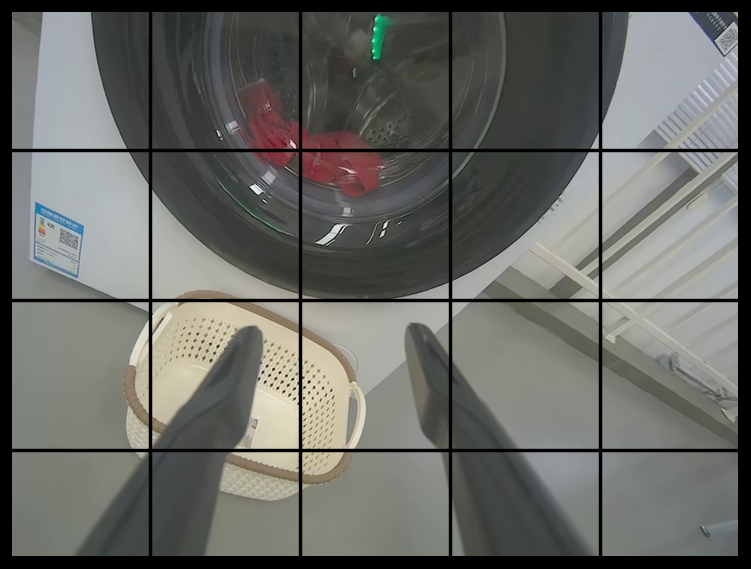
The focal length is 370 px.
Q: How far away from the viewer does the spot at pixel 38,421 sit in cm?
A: 39.8 cm
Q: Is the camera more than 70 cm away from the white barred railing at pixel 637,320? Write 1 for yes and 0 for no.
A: 1
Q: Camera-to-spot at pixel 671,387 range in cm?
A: 169.8 cm
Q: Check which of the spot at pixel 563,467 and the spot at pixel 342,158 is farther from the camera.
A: The spot at pixel 563,467
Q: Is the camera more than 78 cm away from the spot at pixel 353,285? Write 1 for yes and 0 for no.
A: 0
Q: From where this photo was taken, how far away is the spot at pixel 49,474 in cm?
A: 37.3 cm
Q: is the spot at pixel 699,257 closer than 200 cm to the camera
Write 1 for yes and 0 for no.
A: 1
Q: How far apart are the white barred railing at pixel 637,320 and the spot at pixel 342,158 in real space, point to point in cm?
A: 168.4 cm
